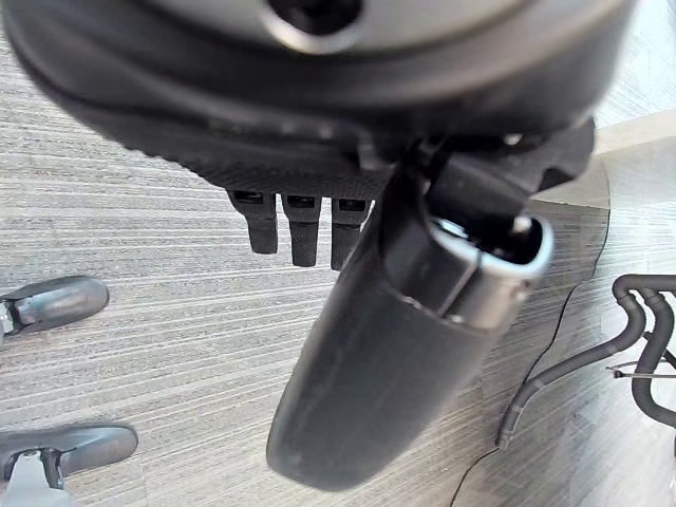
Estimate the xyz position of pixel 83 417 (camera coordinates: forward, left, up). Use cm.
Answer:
(49.5, 41.3, -23.5)

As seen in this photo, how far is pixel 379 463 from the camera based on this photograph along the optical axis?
7.1 cm

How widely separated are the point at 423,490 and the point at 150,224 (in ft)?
2.93

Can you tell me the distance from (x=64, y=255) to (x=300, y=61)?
61.2cm

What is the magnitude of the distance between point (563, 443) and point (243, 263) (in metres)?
1.36

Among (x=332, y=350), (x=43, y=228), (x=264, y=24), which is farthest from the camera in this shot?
(x=43, y=228)

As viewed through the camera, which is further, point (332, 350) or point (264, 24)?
point (332, 350)

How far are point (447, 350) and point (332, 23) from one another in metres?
0.05

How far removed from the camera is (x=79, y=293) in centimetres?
48.5

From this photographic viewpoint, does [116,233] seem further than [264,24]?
Yes

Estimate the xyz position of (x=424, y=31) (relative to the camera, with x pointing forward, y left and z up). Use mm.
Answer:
(39, -9, 29)

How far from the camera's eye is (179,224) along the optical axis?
1.838ft

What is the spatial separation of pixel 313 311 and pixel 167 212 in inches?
12.89

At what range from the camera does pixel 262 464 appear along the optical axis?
63.1cm

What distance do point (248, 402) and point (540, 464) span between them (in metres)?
1.10

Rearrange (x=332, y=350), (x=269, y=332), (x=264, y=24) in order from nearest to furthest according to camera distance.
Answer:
(x=264, y=24) → (x=332, y=350) → (x=269, y=332)

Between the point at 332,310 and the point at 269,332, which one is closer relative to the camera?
the point at 332,310

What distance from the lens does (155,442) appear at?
0.54 metres

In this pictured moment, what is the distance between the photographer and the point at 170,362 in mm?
553

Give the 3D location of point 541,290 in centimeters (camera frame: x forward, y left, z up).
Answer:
(115.2, -68.1, -9.1)

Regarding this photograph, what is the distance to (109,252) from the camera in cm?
51.1

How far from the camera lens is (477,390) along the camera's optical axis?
3.161 feet

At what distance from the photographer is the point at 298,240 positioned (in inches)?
6.39
